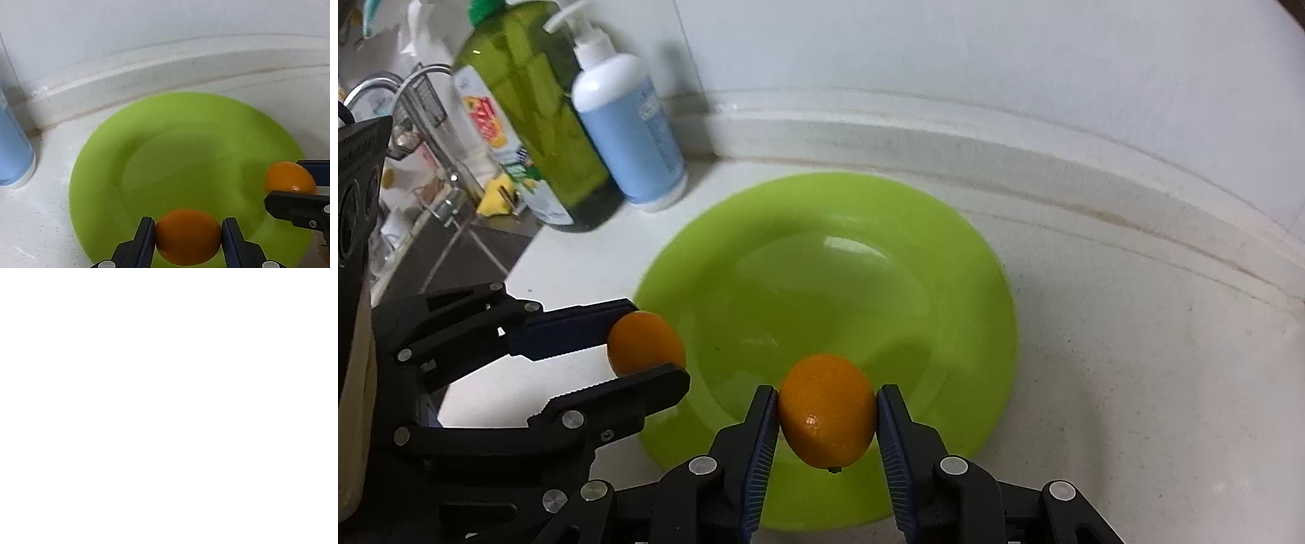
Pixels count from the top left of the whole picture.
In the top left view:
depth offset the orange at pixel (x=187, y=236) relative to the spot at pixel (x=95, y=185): -88 millimeters
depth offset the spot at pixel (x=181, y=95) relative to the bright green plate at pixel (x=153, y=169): 49 millimeters
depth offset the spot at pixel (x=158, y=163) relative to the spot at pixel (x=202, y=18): -48 millimeters
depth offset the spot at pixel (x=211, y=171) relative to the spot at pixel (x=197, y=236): 108 millimeters
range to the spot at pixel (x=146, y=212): 181 millimeters
